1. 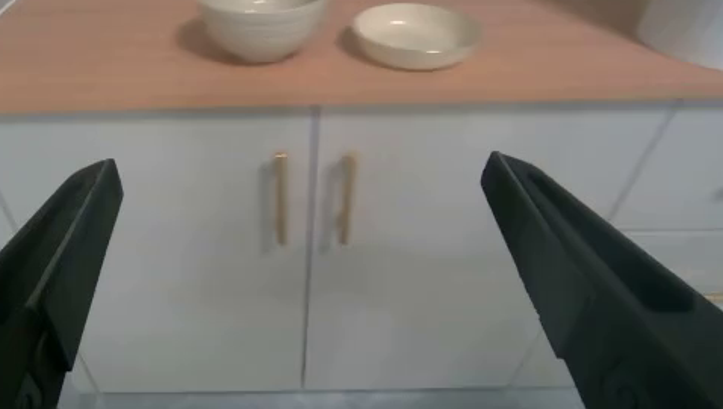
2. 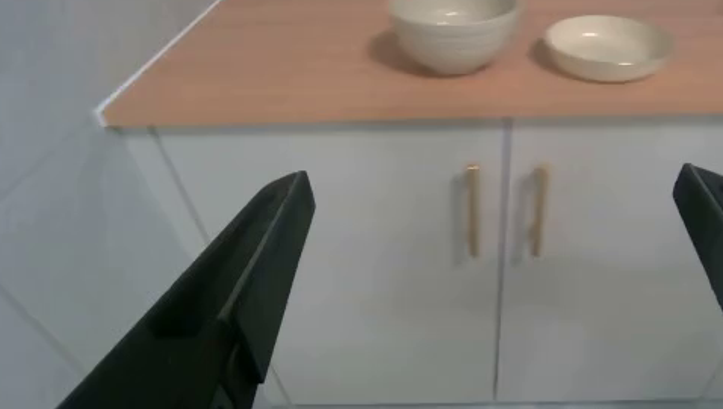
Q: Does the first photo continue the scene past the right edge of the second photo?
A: Yes
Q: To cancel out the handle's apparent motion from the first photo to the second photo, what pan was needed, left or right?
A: Right
